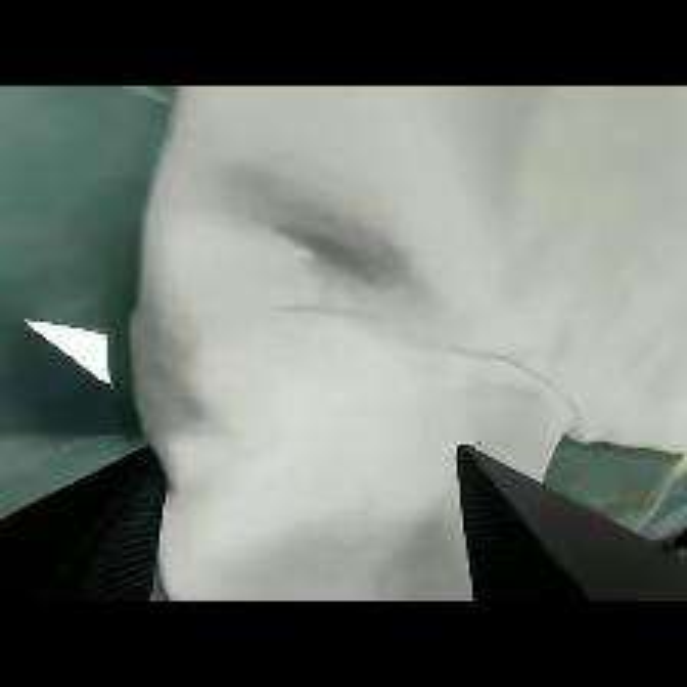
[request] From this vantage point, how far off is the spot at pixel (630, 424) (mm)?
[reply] About 362 mm
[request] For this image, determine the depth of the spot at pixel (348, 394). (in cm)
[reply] About 21.2 cm
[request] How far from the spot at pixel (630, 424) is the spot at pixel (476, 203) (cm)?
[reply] About 21.7 cm
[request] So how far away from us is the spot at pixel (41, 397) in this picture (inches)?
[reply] About 6.0 in
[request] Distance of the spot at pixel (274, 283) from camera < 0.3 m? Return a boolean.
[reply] True
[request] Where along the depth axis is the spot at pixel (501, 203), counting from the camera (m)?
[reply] About 0.197 m
